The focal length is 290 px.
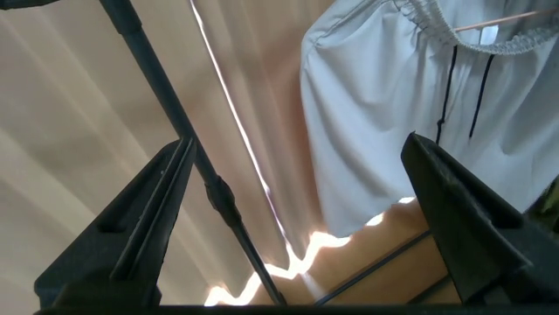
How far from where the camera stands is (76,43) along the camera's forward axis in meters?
0.41

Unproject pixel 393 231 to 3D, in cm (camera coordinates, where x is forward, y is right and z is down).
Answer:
(108.8, 44.7, 28.6)

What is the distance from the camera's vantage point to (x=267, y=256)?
3.167 ft

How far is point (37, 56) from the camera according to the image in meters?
0.40

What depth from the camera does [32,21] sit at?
37.2cm

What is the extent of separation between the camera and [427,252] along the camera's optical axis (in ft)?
3.33

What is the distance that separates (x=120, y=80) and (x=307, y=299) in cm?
90.1

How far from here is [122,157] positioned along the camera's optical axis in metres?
0.54

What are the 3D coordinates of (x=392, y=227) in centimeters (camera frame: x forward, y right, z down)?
(109.9, 44.8, 27.6)

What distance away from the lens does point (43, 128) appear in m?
0.45

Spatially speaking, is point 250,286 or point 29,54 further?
point 250,286

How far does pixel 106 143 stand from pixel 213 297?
687 millimetres

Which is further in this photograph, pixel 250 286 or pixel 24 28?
pixel 250 286

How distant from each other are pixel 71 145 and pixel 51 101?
83 millimetres

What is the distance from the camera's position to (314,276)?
1034mm

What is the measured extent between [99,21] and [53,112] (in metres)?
0.16

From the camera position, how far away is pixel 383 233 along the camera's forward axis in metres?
1.09

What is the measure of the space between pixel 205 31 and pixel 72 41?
0.624 ft

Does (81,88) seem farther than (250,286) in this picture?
No

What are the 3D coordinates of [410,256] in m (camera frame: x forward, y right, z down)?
(1.018, 0.479, 0.361)

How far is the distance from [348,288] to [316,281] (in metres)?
0.11
